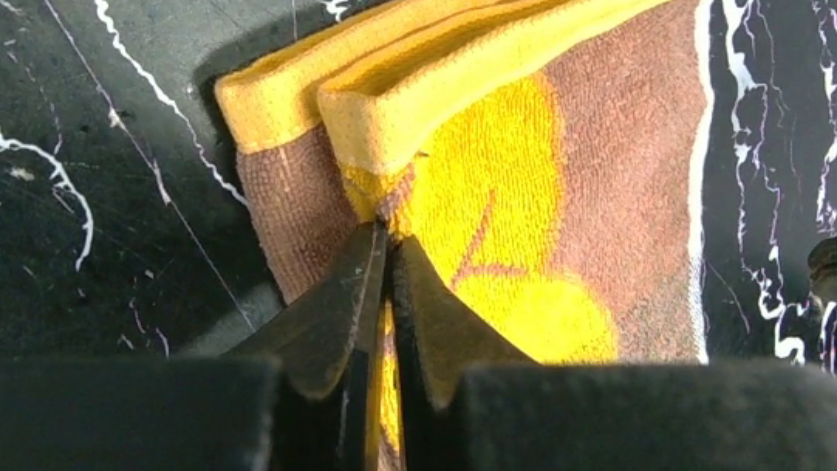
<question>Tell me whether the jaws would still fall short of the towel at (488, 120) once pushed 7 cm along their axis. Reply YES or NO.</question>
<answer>NO</answer>
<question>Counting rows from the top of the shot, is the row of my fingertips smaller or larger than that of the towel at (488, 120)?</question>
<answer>larger</answer>
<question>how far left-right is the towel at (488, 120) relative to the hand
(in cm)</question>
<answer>right by 2.4</answer>
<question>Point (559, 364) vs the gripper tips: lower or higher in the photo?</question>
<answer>lower</answer>
